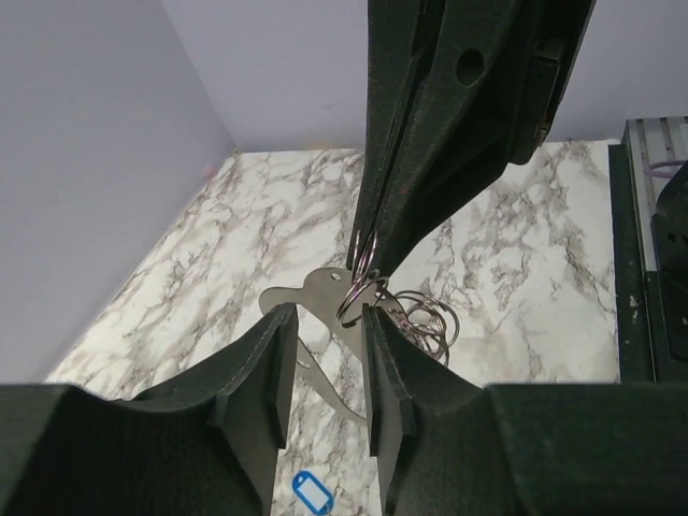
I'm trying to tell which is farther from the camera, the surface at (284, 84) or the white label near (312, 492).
the surface at (284, 84)
